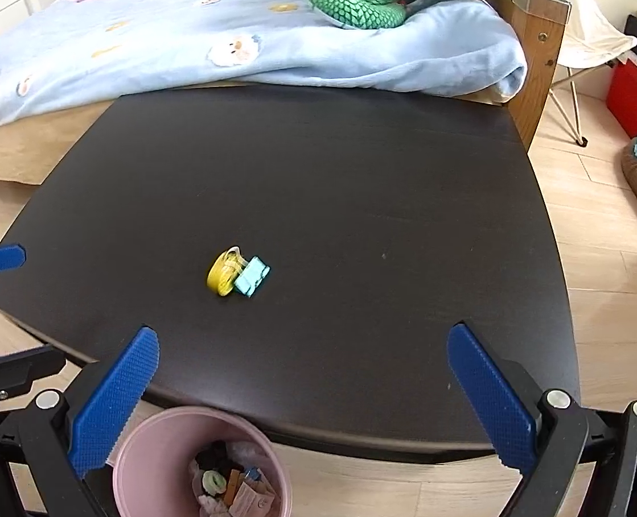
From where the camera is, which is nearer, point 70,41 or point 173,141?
point 173,141

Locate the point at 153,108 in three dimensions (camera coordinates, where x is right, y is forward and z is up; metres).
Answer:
(-0.235, 0.427, 0.212)

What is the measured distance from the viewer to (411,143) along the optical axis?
13.40 inches

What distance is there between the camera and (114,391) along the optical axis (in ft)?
0.26

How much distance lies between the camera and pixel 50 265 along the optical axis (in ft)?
0.89

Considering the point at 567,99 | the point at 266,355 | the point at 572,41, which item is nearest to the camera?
the point at 266,355

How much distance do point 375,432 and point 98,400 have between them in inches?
6.41

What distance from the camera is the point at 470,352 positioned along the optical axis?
0.319 ft

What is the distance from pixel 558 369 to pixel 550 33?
1.263ft

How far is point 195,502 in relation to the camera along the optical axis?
43.1 cm

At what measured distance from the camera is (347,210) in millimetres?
291

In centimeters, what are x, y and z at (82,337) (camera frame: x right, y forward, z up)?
(-18.6, 22.9, -6.8)

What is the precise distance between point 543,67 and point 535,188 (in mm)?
195

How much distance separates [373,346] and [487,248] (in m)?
0.12

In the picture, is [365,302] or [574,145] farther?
[574,145]

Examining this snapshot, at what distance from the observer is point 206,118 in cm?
39.5

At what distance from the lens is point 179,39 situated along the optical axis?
0.49 meters
